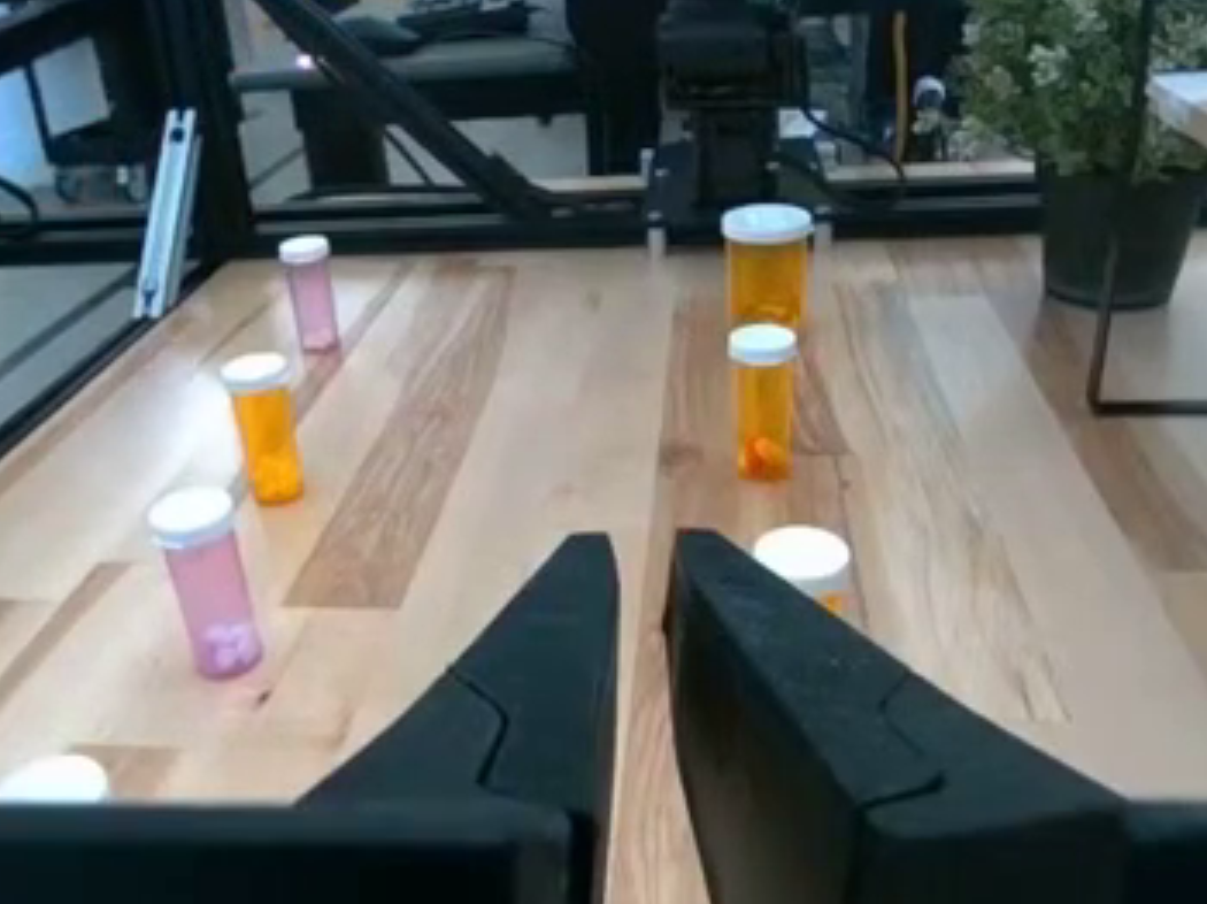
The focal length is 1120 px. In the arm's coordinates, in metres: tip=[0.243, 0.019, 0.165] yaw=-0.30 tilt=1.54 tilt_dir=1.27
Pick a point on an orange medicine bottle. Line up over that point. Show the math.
Orange medicine bottle: pixel (260, 377)
Where the gripper would land: below the picture
Gap right in the picture ≈ -0.138 m
Gap up in the picture ≈ 0.339 m
Picture right, in the arm's axes = (cos(yaw), sin(yaw)) = (cos(-0.30), sin(-0.30)) = (0.955, -0.296)
Picture up, in the arm's axes = (-sin(yaw), cos(yaw)) = (0.296, 0.955)
Move = gap right × picture right + gap up × picture up = -0.138 × (0.955, -0.296) + 0.339 × (0.296, 0.955) = (-0.031, 0.365) m
Target = tip + move = (0.243, 0.019) + (-0.031, 0.365) = (0.212, 0.384) m
Length of the move = √((-0.031)² + 0.365²) = 0.366 m
Lined up before moving (within 0.02 m)? 0.366 ≥ 0.02, so no
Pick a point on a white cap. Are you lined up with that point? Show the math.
White cap: pixel (767, 343)
Where the gripper would land: below the picture
Gap right in the picture ≈ 0.071 m
Gap up in the picture ≈ 0.330 m
Picture right, in the arm's axes = (cos(yaw), sin(yaw)) = (cos(-0.30), sin(-0.30)) = (0.955, -0.296)
Picture up, in the arm's axes = (-sin(yaw), cos(yaw)) = (0.296, 0.955)
Move = gap right × picture right + gap up × picture up = 0.071 × (0.955, -0.296) + 0.330 × (0.296, 0.955) = (0.165, 0.294) m
Target = tip + move = (0.243, 0.019) + (0.165, 0.294) = (0.408, 0.313) m
Length of the move = √(0.165² + 0.294²) = 0.337 m
Lined up (within 0.02 m)? 0.337 ≥ 0.02, so no
